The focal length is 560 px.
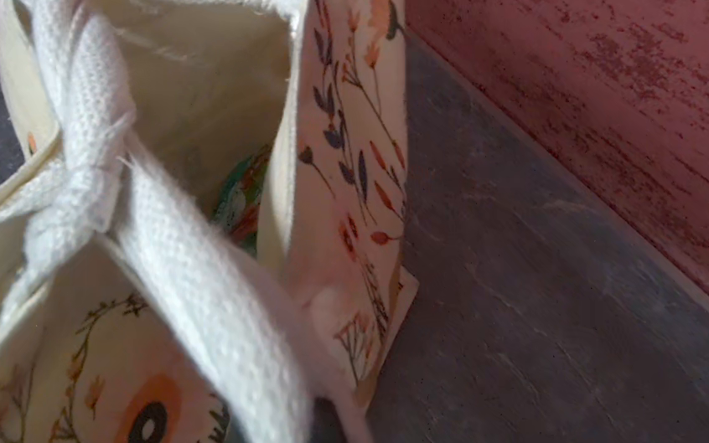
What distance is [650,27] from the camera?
452 mm

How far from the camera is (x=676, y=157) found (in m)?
0.486

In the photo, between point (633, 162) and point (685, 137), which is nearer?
point (685, 137)

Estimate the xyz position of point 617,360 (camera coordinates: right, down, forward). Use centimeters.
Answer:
(18.1, 8.6, 45.4)

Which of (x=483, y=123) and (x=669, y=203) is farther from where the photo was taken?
(x=483, y=123)

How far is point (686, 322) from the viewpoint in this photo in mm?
479

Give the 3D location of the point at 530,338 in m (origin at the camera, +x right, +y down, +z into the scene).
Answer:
(0.123, 0.074, 0.453)

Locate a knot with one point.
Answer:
(90, 188)

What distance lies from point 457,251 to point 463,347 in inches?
3.03

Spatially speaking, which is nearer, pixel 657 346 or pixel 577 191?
pixel 657 346

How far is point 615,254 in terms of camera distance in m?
0.508

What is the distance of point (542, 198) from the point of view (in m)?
0.534

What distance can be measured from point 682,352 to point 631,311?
3.8 centimetres

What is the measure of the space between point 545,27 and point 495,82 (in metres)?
0.093

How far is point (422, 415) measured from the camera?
1.347ft

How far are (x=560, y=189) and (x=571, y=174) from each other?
2.7 centimetres

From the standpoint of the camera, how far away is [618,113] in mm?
512

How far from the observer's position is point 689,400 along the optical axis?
1.458ft
